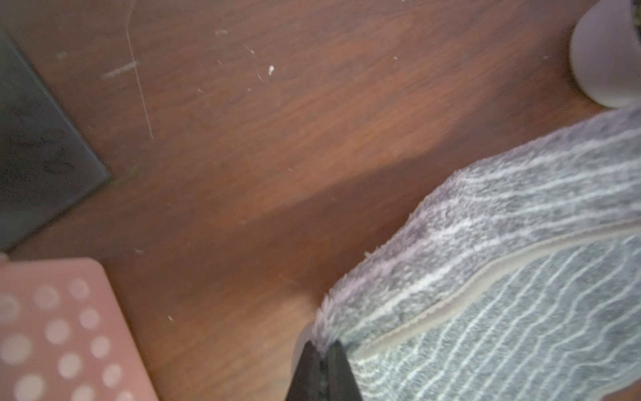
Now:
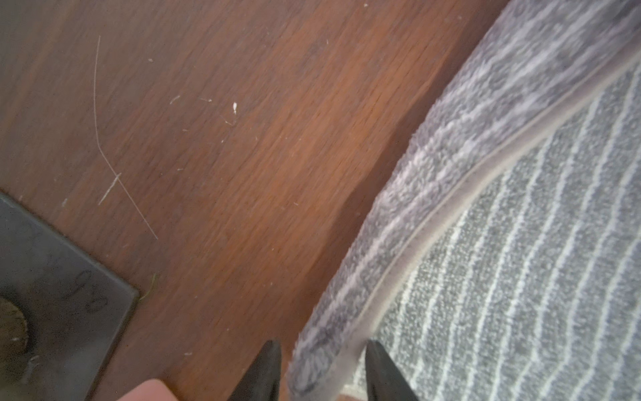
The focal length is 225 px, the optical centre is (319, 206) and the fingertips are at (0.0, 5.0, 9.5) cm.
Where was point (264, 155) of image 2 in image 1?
[280, 119]
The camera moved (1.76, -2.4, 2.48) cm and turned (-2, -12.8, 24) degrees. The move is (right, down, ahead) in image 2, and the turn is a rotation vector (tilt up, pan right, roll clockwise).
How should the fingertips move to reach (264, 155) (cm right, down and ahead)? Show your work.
Same point in image 1: (280, 119)
Lens distortion: small
Without the rotation = (280, 119) rotated by (2, 12.8, -24) degrees = (296, 126)
Disparity in x = 296 - 264 = 32 px
Pixels from centre = 296 - 319 = -23 px
Depth = (focal length * move right - pixels from centre * move ahead) / disparity = (225 * 1.76 - (-23) * 2.48) / 32 = (396 - (-57.04)) / 32 = 453.04 / 32 = 14.2 cm
Right of the camera: about -3.5 cm
Down from the camera: about -3.0 cm
From the fingertips = (right, down, depth) - fingertips = (-3.5, -3.0, 14.2) - (0.0, 5.0, 9.5) = (-3.5, -8.0, 4.7) cm
Would the fingertips close on that exact spot? no
